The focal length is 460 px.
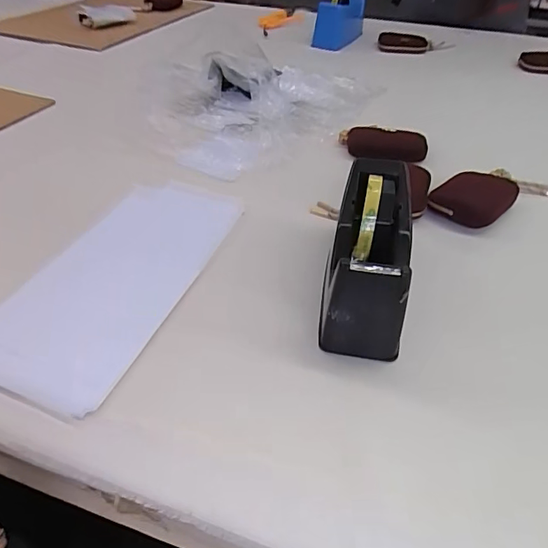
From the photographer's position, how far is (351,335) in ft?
1.289

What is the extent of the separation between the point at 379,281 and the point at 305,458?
14.6 centimetres

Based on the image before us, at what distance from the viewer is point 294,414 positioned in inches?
14.10

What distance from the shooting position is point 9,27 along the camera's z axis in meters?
1.099

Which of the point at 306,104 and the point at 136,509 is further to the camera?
the point at 306,104

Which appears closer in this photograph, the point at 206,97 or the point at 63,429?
the point at 63,429

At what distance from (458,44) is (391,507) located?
1.151 meters

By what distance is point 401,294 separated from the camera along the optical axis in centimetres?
36.0

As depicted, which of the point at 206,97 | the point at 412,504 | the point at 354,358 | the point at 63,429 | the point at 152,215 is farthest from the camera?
the point at 206,97

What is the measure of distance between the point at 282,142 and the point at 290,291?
31.8 cm

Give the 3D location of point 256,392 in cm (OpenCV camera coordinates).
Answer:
(-1.5, 9.9, 37.4)

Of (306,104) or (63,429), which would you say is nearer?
(63,429)

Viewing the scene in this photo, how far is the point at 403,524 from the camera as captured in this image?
29.2cm

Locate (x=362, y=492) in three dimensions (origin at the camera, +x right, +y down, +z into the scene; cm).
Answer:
(6.2, 15.2, 30.9)

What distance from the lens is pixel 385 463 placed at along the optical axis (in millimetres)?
324

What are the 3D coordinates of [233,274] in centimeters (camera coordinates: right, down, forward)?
(-4.2, 0.1, 48.1)

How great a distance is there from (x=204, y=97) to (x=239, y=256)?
16.52 inches

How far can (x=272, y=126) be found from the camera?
2.232 feet

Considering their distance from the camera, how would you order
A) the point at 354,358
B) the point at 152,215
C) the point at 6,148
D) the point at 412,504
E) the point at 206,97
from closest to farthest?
the point at 412,504, the point at 354,358, the point at 152,215, the point at 6,148, the point at 206,97

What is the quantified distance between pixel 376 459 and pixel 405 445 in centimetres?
2.5

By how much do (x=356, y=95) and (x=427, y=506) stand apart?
2.458 ft

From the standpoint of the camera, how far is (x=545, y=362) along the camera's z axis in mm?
399

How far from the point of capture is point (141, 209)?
54.5 cm
